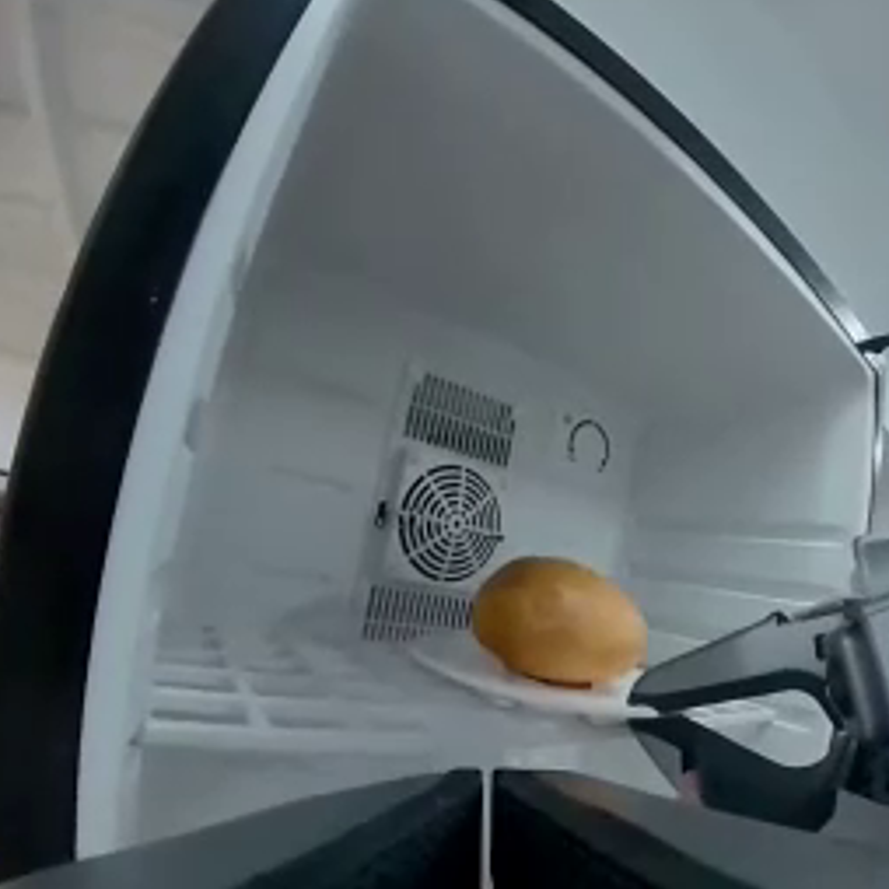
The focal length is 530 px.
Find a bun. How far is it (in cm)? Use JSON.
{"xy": [561, 624], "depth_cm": 25.6}
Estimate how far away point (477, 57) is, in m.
0.150
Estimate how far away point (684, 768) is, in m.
0.195
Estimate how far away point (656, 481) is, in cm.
44.0
